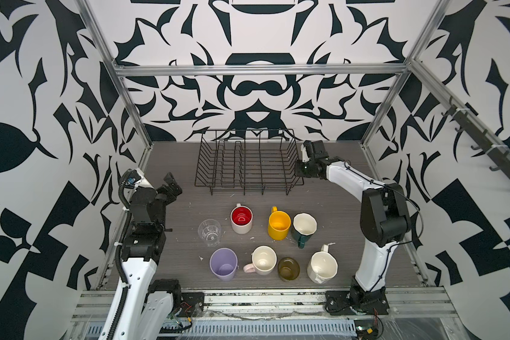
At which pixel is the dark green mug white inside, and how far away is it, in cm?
(305, 224), 85.4 cm
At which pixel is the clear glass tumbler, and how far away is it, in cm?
(209, 231), 91.0 cm
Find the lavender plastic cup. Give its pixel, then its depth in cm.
(223, 263), 83.6 cm
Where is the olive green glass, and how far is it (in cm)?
(288, 269), 82.3 cm
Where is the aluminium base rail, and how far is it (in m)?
(217, 305), 0.764 m
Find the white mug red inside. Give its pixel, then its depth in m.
(241, 216), 0.937 m
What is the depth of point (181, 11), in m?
0.80
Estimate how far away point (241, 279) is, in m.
0.81
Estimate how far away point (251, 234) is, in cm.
91.2
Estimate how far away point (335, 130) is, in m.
1.22
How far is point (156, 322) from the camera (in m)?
0.56
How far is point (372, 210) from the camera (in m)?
0.52
